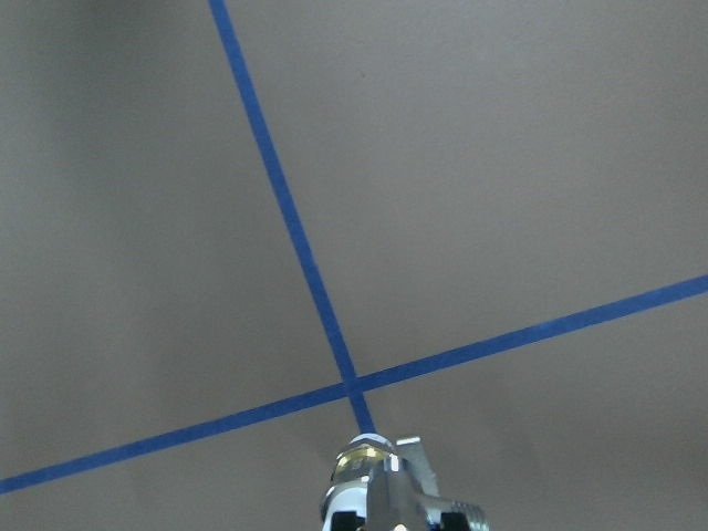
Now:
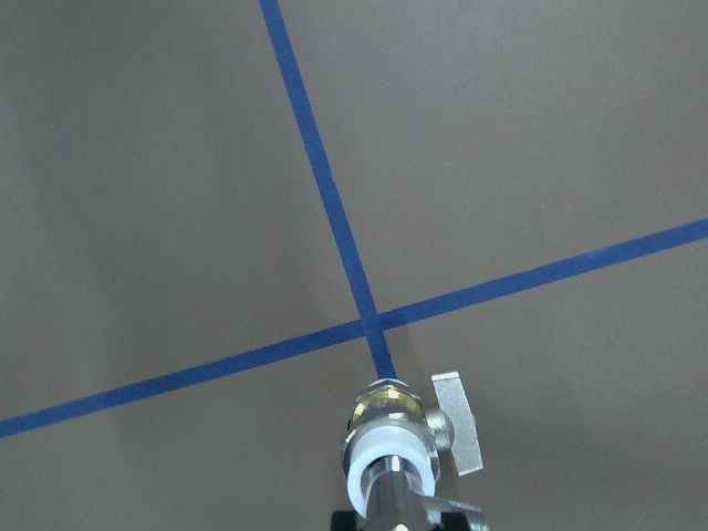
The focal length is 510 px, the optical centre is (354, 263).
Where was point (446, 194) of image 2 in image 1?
[413, 274]
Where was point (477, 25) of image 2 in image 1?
[436, 128]
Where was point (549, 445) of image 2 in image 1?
[509, 492]
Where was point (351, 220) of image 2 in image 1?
[332, 297]
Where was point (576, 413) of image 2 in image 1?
[533, 464]
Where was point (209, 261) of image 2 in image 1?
[213, 333]
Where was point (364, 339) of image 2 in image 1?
[347, 399]
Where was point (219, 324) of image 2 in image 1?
[222, 387]
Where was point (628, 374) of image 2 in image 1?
[578, 430]
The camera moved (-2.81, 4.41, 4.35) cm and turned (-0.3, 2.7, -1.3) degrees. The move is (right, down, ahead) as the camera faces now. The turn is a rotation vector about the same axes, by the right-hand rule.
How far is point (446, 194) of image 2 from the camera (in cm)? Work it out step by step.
Same point in image 1: (413, 274)
Lens distortion: small
Corrected for the turn = (413, 274) rotated by (0.3, -2.7, 1.3) degrees = (389, 272)
Disparity in y = 272 - 194 = 78 px
Pixels from centre = 272 - 263 = 9 px
Depth = (focal length · move down - pixels from centre · move ahead) / disparity = (510 · 4.41 - 9 · 4.35) / 78 = (2249.1 - 39.15) / 78 = 2209.95 / 78 = 28.3 cm
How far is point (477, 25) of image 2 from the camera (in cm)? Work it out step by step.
Same point in image 1: (436, 128)
Lens distortion: small
Corrected for the turn = (436, 128) rotated by (0.3, -2.7, 1.3) degrees = (415, 128)
Disparity in y = 128 - 25 = 103 px
Pixels from centre = 128 - 263 = -135 px
Depth = (focal length · move down - pixels from centre · move ahead) / disparity = (510 · 4.41 - (-135) · 4.35) / 103 = (2249.1 - (-587.25)) / 103 = 2836.35 / 103 = 27.5 cm
